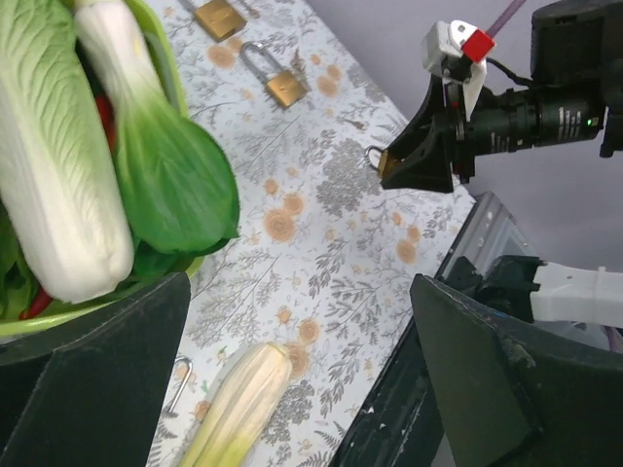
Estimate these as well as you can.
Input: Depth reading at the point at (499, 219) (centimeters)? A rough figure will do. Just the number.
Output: 76
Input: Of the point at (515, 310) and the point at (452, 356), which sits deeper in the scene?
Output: point at (515, 310)
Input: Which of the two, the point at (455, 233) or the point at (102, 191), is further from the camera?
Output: point at (455, 233)
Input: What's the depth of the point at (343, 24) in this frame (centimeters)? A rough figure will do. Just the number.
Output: 70
